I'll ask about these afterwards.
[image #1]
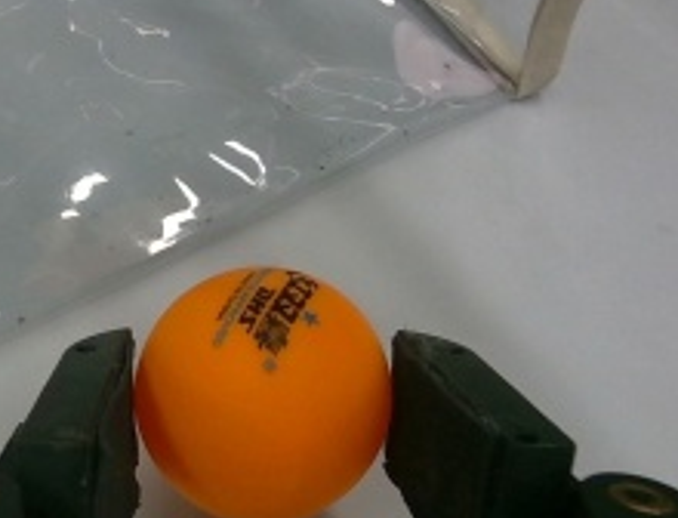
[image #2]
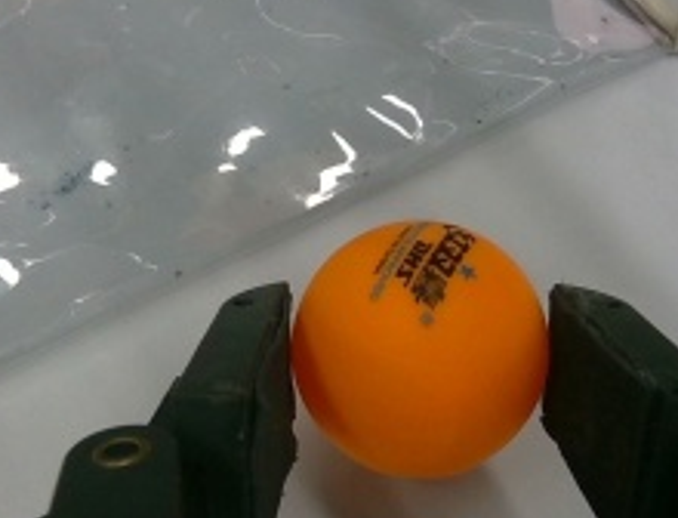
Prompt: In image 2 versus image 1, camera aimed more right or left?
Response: left

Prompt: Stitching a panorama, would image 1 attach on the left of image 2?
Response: no

